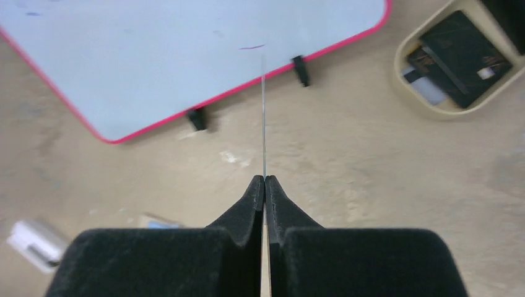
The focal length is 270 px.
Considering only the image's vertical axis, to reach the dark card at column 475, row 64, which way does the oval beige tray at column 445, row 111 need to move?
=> Up
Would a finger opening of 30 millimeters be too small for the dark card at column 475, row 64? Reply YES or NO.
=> YES
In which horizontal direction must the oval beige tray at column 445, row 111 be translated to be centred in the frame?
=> Left
